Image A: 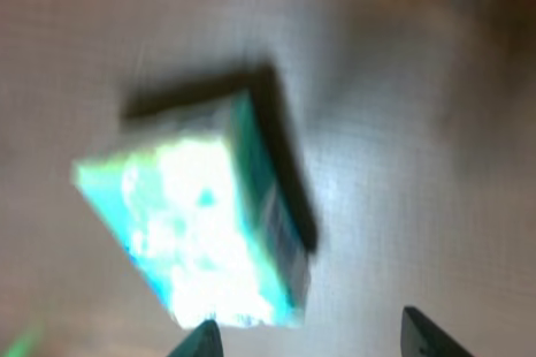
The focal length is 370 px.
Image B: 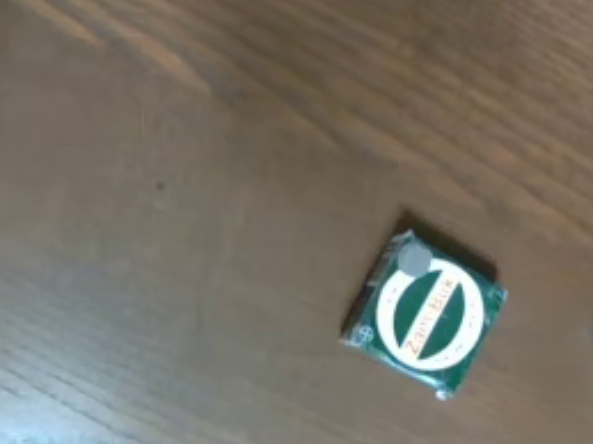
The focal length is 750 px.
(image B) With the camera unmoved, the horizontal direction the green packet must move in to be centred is left.
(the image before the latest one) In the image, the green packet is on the left.
